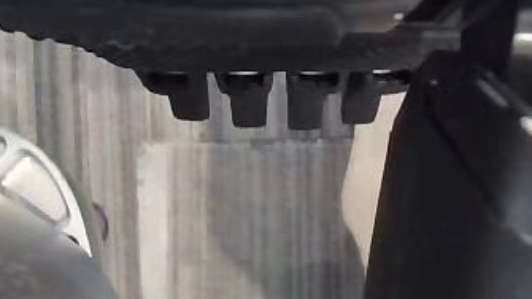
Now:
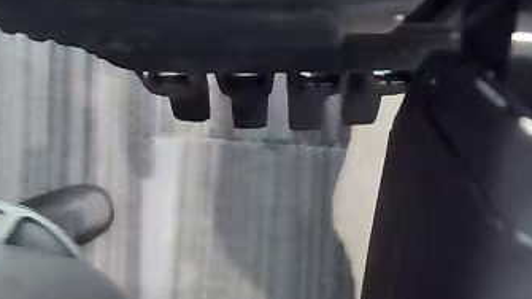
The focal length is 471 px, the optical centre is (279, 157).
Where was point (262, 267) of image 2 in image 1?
[256, 263]
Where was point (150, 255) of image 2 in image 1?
[148, 260]
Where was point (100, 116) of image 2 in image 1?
[89, 127]
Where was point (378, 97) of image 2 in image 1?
on the gripper
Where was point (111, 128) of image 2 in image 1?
[101, 138]
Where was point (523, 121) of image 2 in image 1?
on the gripper
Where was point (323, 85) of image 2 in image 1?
on the gripper
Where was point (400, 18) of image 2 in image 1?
on the gripper
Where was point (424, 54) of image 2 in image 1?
on the gripper
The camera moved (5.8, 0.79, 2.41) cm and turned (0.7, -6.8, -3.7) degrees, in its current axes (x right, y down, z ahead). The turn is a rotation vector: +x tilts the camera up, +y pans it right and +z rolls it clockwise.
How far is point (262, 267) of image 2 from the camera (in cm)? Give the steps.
In image 1: (256, 263)
Lens distortion: small
Without the rotation = (256, 263) rotated by (-0.7, 6.8, 3.7) degrees = (305, 269)
Shift in x = 305 − 262 = 43 px
Pixels from centre = 305 − 279 = 26 px
Depth = (focal length × move right − pixels from centre × move ahead) / shift = (471 × 5.8 − 26 × 2.41) / 43 = (2731.8 − 62.66) / 43 = 2669.14 / 43 = 62.1 cm
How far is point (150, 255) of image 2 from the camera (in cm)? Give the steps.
In image 1: (148, 260)
Lens distortion: small
Without the rotation = (148, 260) rotated by (-0.7, 6.8, 3.7) degrees = (200, 257)
Shift in x = 200 − 150 = 50 px
Pixels from centre = 200 − 279 = -79 px
Depth = (focal length × move right − pixels from centre × move ahead) / shift = (471 × 5.8 − (-79) × 2.41) / 50 = (2731.8 − (-190.39)) / 50 = 2922.19 / 50 = 58.4 cm
